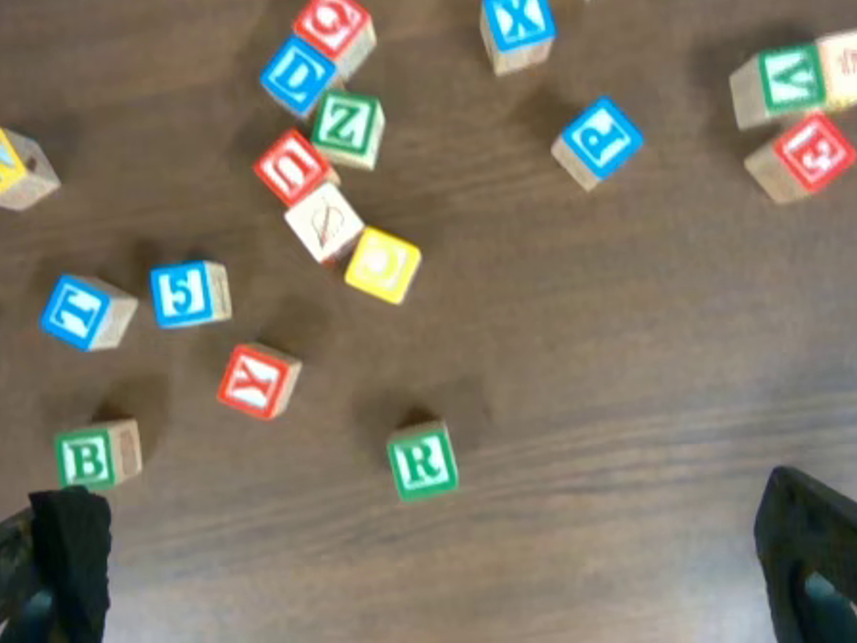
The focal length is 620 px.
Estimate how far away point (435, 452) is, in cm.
31.1
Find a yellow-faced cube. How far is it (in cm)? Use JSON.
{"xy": [2, 163], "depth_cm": 32.8}
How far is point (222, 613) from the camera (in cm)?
34.5
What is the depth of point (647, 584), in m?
0.33
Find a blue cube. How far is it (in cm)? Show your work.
Location: (190, 288)
Endpoints: (154, 299), (228, 288)
Span in the image = sqrt((228 - 154)^2 + (299 - 288)^2) = 75 px
Physical span: about 3.7 cm
Distance from the camera = focal length * physical span / span in the image = 620 * 3.7 / 75 = 30.6 cm
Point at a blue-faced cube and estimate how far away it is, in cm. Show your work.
Location: (517, 18)
Endpoints: (482, 38), (552, 16)
Span in the image = sqrt((552 - 482)^2 + (38 - 16)^2) = 73 px
Physical span: about 3.6 cm
Distance from the camera = focal length * physical span / span in the image = 620 * 3.6 / 73 = 30.6 cm
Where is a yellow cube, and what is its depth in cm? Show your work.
Location: (385, 261)
Endpoints: (355, 254), (412, 277)
Span in the image = sqrt((412 - 355)^2 + (277 - 254)^2) = 61 px
Physical span: about 3.1 cm
Distance from the camera = focal length * physical span / span in the image = 620 * 3.1 / 61 = 31.5 cm
